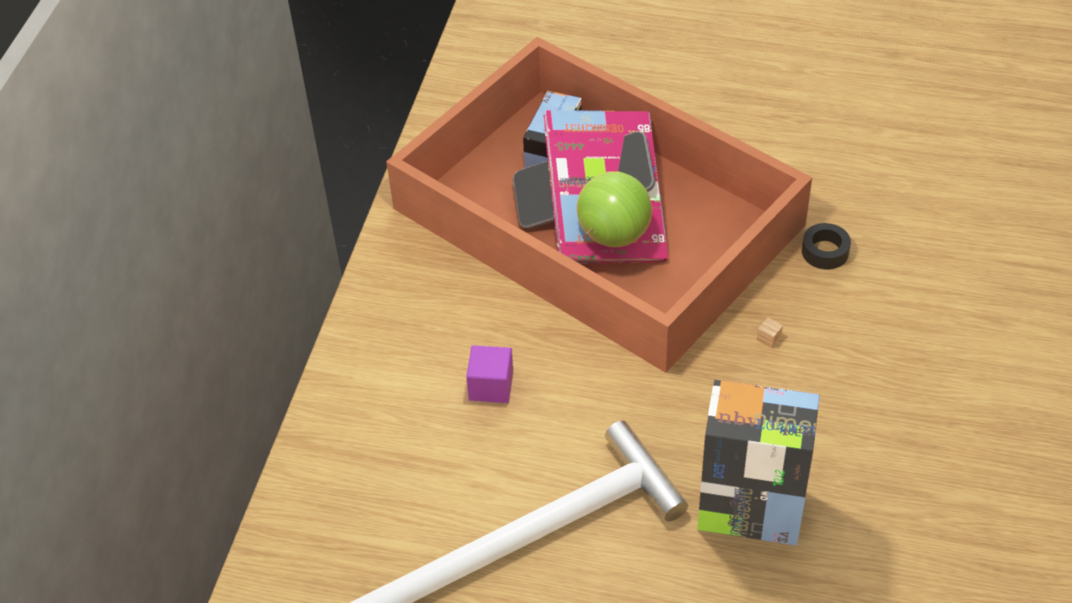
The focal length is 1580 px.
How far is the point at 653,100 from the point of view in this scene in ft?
5.818

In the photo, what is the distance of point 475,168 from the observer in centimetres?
181.5

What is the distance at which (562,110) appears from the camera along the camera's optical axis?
5.903ft

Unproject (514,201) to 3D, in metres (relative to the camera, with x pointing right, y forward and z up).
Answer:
(-0.024, 1.779, 0.113)

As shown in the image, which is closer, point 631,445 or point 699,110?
point 631,445

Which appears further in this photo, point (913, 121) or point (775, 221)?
point (913, 121)

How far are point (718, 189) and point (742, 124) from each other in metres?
0.114

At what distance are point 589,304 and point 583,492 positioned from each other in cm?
22.3

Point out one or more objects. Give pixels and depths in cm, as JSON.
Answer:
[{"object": "box", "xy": [756, 461], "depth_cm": 139.3}, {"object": "hammer", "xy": [546, 520], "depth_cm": 148.3}]

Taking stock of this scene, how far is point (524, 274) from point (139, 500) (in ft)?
2.253

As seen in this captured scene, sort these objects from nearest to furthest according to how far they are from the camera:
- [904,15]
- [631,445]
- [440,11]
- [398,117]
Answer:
1. [631,445]
2. [904,15]
3. [398,117]
4. [440,11]

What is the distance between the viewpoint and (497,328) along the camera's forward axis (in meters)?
1.665

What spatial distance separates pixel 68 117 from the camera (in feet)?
5.592

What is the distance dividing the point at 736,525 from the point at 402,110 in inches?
76.01

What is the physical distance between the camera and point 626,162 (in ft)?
5.650

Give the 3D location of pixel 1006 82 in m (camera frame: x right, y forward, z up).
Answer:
(0.560, 1.882, 0.261)

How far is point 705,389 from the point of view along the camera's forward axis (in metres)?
1.604

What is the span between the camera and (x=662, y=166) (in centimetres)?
180.7
